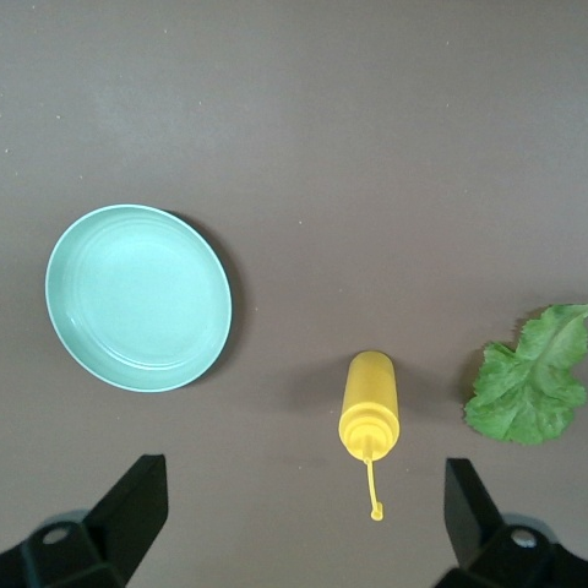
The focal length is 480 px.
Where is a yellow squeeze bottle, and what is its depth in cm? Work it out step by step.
Pixel: (369, 428)
Opposite edges: (339, 429), (397, 439)
Span in the image = √((397 - 339)² + (439 - 429)²) = 59 px
Physical span ≈ 4.1 cm
Depth = focal length · physical span / span in the image = 480 · 4.1 / 59 = 33.4 cm
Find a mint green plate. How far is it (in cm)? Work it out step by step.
Pixel: (137, 287)
Opposite edges: (69, 228), (207, 367)
Span in the image = √((207 - 69)² + (367 - 228)²) = 196 px
Physical span ≈ 19.8 cm
Depth = focal length · physical span / span in the image = 480 · 19.8 / 196 = 48.5 cm
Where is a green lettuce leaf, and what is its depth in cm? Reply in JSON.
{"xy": [527, 392], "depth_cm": 48.5}
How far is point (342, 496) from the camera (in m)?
0.54
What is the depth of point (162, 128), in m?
0.47
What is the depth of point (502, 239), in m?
0.46
